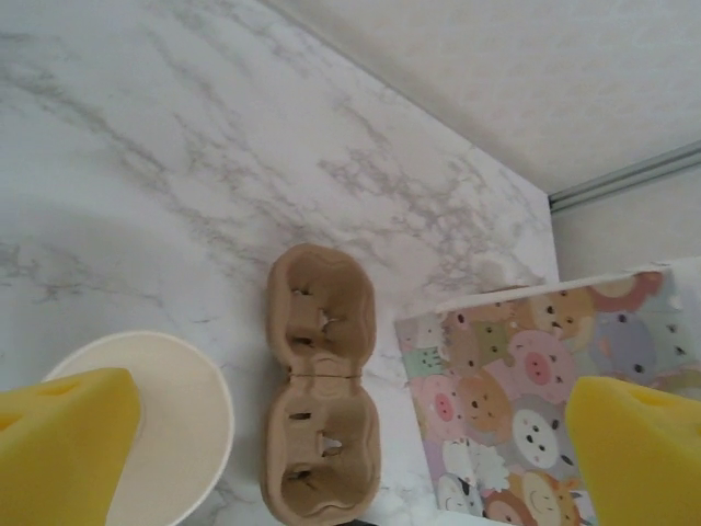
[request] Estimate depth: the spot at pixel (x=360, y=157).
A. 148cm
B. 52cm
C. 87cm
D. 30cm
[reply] B
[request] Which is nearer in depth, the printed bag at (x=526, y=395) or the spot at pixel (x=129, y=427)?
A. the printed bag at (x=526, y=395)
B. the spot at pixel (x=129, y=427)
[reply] B
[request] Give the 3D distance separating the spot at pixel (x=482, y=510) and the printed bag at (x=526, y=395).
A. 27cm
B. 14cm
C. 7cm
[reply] B
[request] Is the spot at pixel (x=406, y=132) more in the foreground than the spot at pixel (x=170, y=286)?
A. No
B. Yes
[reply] A
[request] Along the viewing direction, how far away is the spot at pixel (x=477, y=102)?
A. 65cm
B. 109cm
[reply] A
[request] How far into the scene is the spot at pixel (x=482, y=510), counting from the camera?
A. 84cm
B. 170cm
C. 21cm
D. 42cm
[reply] D
